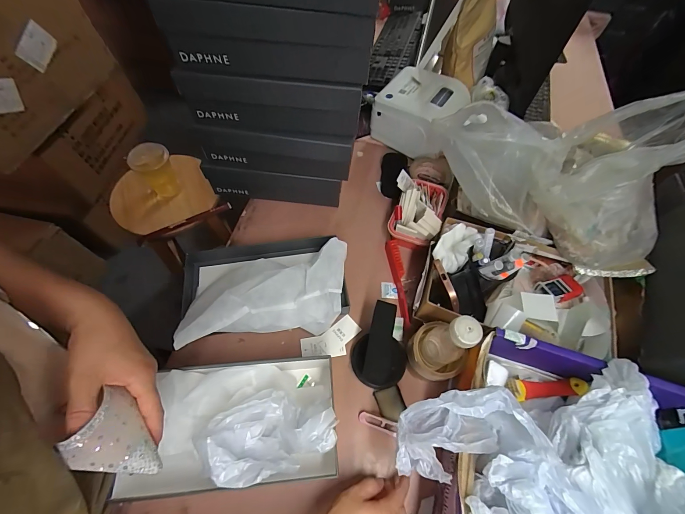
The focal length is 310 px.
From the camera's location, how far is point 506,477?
32.1 centimetres

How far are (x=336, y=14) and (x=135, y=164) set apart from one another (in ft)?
1.947

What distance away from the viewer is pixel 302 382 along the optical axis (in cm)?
53.6

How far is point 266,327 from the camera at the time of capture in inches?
19.55

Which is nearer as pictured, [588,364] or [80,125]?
[588,364]

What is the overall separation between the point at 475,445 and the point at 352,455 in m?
0.221

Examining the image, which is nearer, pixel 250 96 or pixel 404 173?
pixel 250 96

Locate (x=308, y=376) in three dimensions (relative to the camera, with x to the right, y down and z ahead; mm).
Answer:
(-60, 209, 543)

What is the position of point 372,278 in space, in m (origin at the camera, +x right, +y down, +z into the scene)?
(0.062, 0.045, 0.641)

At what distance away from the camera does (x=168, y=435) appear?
0.472m

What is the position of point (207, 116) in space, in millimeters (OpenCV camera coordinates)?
(-237, -247, 541)

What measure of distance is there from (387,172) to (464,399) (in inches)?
21.81

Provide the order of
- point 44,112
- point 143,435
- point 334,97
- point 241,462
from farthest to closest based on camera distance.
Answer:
point 44,112 > point 334,97 > point 241,462 > point 143,435

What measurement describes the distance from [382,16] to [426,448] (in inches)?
53.59

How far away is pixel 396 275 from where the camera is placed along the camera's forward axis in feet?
2.080

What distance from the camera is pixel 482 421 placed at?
1.255 ft

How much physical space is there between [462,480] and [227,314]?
369mm

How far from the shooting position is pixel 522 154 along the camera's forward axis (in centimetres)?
51.8

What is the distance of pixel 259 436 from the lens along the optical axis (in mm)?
432

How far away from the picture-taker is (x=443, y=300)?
1.811 feet

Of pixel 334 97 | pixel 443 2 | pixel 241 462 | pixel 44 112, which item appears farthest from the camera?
pixel 443 2

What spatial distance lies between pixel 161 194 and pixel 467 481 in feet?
2.927

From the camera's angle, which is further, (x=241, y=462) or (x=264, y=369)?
(x=264, y=369)
